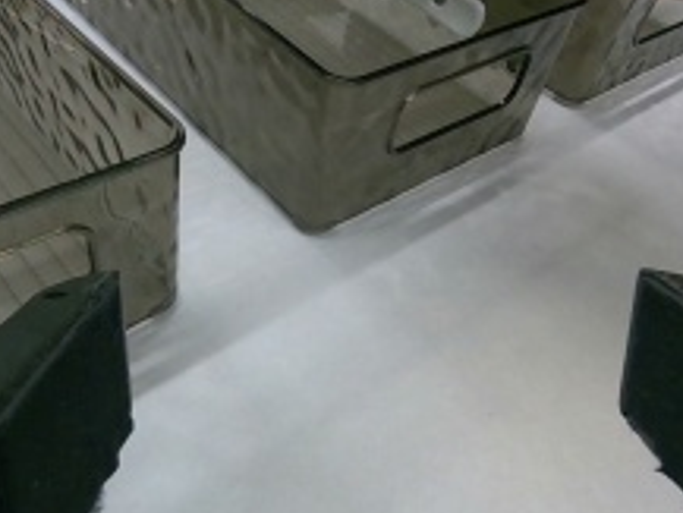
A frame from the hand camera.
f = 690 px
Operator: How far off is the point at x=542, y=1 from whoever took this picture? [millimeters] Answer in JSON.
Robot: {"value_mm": 326}
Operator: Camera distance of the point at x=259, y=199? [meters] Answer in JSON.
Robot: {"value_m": 0.299}
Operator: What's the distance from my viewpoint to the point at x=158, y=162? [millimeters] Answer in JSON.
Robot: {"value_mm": 195}
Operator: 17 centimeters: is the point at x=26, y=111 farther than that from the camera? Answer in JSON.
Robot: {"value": true}
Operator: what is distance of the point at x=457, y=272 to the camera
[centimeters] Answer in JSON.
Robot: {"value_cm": 28.8}
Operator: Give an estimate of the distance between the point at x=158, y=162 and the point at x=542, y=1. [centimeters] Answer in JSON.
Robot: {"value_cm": 21.9}
